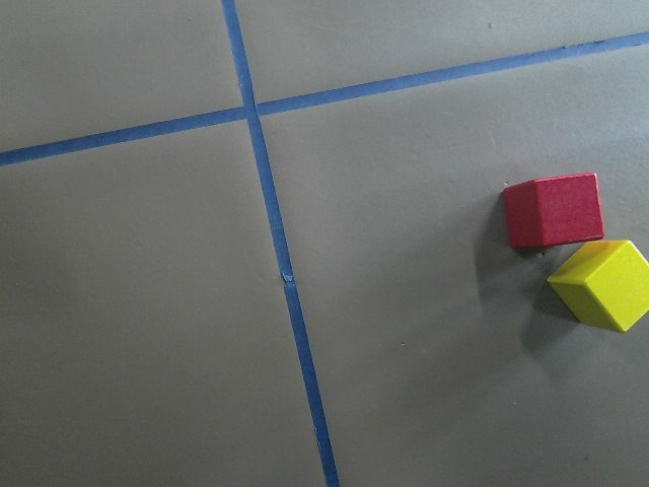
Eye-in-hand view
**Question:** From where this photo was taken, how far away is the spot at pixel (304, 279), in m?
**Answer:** 0.366 m

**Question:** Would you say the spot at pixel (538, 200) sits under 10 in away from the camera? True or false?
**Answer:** false

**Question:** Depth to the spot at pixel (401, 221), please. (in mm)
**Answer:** 375 mm

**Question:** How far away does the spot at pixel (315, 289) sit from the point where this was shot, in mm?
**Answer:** 366 mm

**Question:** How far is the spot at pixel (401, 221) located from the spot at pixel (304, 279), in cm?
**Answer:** 8.9 cm

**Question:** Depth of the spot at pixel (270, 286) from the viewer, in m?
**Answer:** 0.363 m

